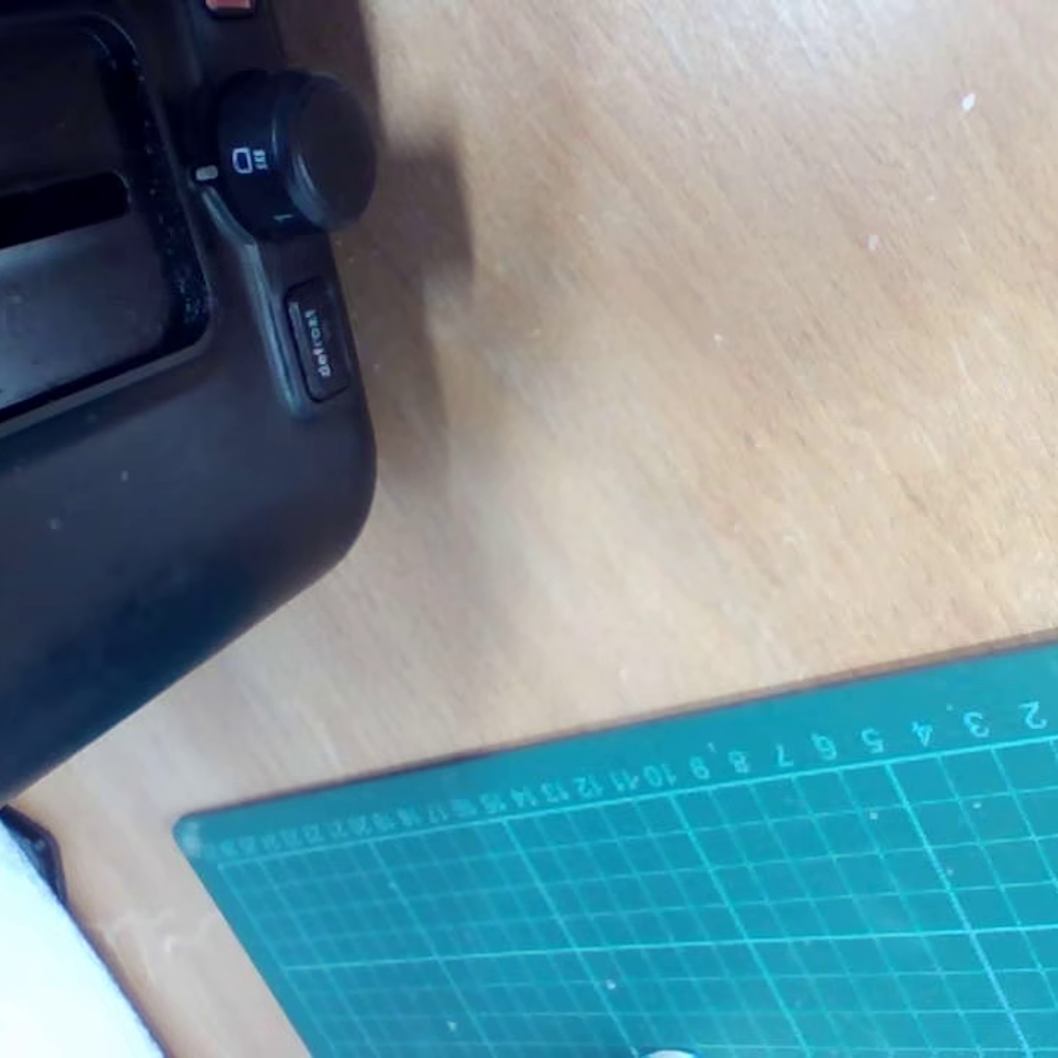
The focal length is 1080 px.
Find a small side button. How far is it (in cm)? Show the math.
Location: (315, 313)
Edges: (308, 283), (330, 397)
Size in the image = √((330 − 308)² + (397 − 283)²) = 116 px
Actual size ≈ 3.0 cm
Depth = focal length × actual size / size in the image = 1080 × 3.0 / 116 = 27.9 cm
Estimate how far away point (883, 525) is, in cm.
28.7
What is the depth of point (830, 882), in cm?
34.2
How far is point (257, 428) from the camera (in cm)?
27.2
